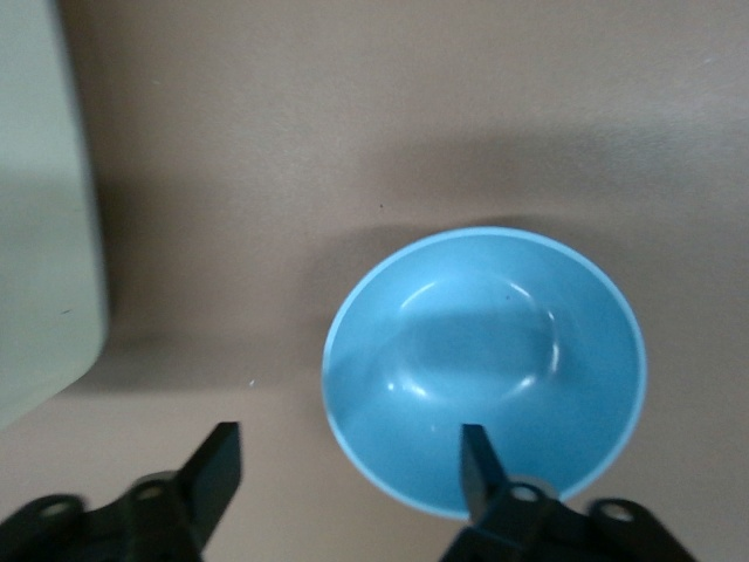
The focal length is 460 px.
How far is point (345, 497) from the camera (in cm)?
25.2
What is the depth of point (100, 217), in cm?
22.6
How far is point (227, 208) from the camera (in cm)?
22.1
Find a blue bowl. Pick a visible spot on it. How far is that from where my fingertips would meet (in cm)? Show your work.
Where the fingertips would meet: at (349, 457), depth ≈ 16.4 cm
Blue bowl: at (489, 327), depth ≈ 22.0 cm
Forward = object depth - fingertip depth = 22.0 - 16.4 = 5.6 cm
Right of the fingertips ≈ 6.4 cm
Down from the fingertips ≈ -4.2 cm
Total distance = √(forward² + right² + down²) = √(5.6² + 6.4² + (-4.2)²) = 9.5 cm
